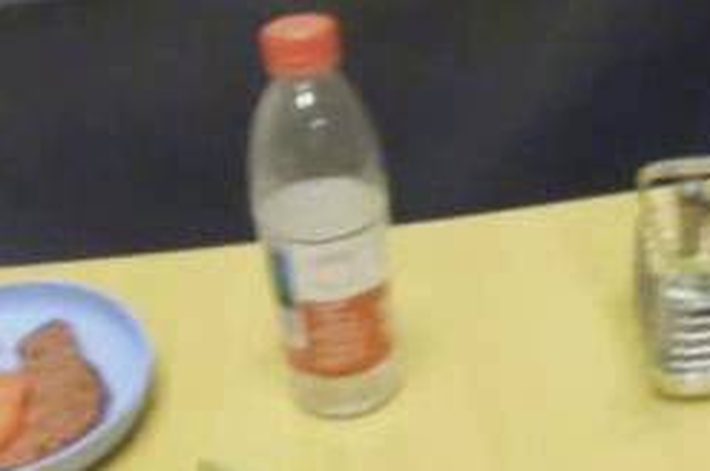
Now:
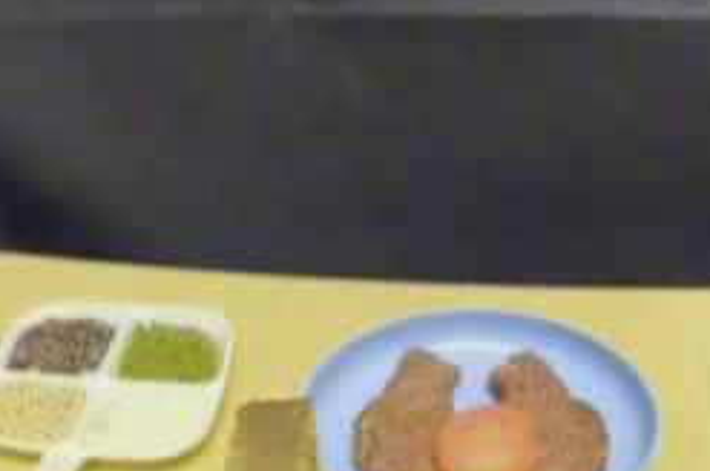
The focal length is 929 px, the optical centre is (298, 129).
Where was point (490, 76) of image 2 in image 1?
[51, 58]
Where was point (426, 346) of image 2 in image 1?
out of view
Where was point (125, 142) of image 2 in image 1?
out of view
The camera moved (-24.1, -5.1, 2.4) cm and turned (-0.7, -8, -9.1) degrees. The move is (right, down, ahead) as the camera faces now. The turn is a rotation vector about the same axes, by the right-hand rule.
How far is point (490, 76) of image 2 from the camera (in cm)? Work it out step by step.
Match in image 1: (51, 58)
Lens distortion: too large to triangulate
Depth ≈ 74.8 cm
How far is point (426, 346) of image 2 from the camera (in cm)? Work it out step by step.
Match in image 1: out of view, so can't triangulate
Depth ≈ 58.8 cm
